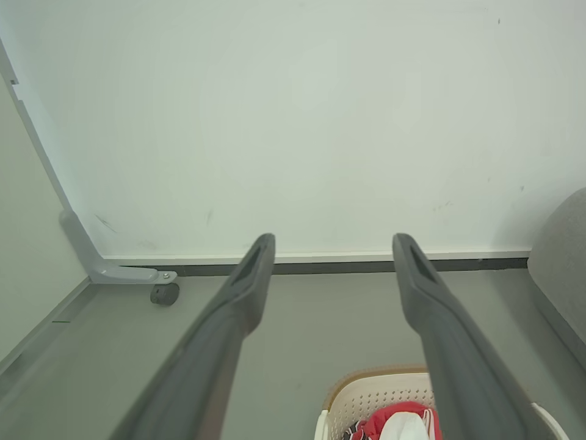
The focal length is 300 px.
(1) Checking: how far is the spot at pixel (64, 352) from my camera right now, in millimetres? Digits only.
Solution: 671
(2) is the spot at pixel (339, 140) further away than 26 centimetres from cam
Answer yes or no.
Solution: yes
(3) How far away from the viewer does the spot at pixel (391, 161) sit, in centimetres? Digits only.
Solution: 64.3
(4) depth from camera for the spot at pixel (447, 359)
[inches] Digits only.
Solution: 2.6
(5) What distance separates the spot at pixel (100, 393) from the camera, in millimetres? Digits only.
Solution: 583
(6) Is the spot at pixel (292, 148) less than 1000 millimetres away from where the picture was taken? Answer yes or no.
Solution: yes
